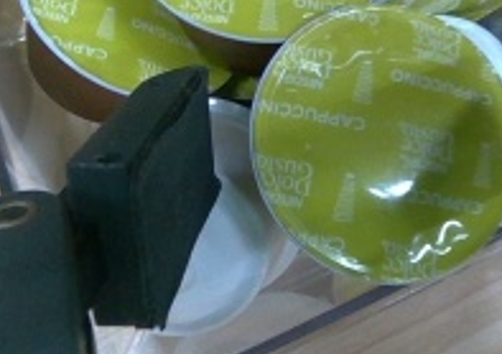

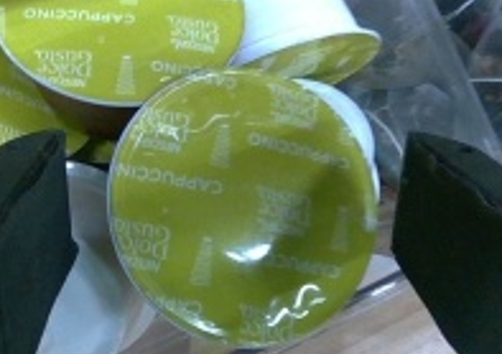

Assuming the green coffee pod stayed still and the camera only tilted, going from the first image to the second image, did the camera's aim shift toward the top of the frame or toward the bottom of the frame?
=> Toward the top of the frame
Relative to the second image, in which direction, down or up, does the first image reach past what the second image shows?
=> Down
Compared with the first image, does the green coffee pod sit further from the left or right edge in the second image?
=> Right
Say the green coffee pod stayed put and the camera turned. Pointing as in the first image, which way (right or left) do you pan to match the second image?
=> Right
